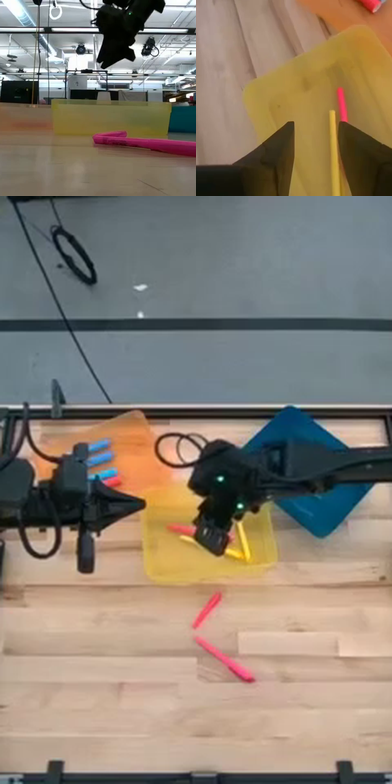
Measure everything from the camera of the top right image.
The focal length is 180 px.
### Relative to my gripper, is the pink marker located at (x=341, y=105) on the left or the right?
right

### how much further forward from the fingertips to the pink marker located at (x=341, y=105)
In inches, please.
roughly 5.8 in

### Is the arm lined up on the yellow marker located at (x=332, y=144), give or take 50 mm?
nope

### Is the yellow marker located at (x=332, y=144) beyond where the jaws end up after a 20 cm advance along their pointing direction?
nope

